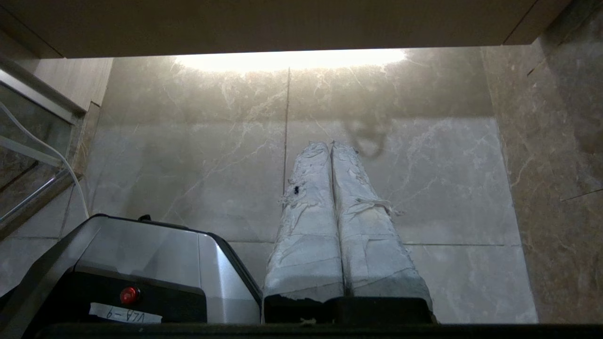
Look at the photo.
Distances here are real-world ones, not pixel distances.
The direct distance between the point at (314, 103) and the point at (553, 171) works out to 57.4 cm.
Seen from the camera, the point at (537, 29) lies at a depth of 60.7 cm.
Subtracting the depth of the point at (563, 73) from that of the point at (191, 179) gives 24.0 cm.
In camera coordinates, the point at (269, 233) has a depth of 75.9 cm.
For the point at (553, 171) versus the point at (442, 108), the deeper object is the point at (442, 108).
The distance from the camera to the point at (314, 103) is 86.9 cm.
